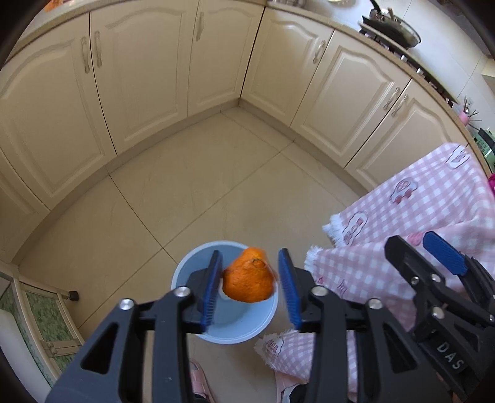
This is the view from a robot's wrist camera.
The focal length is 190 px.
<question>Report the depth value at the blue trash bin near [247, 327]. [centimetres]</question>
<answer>Looks like 41.9 cm.</answer>
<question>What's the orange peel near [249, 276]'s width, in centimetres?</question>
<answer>3.4 cm, roughly.</answer>
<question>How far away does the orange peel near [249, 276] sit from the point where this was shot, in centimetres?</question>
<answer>It's roughly 11.2 cm from the lens.</answer>
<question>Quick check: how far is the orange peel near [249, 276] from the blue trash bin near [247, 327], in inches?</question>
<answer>Estimated: 16.0 in.</answer>
